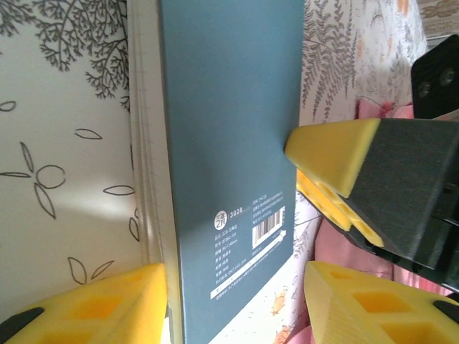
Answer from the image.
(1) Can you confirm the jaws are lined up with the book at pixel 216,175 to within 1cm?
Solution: no
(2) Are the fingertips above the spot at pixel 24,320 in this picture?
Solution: yes
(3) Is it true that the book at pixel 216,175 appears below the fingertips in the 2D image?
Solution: no
